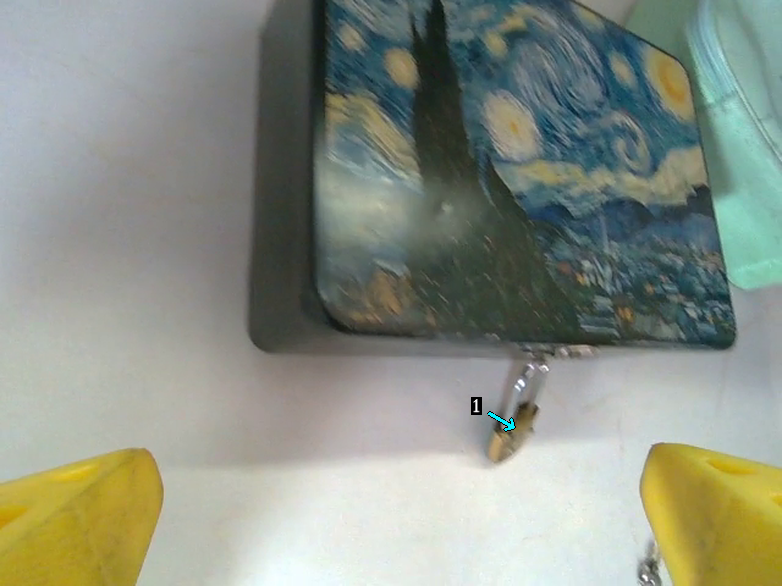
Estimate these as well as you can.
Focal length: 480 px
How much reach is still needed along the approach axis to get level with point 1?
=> 0.124 m
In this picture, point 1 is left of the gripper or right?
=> right
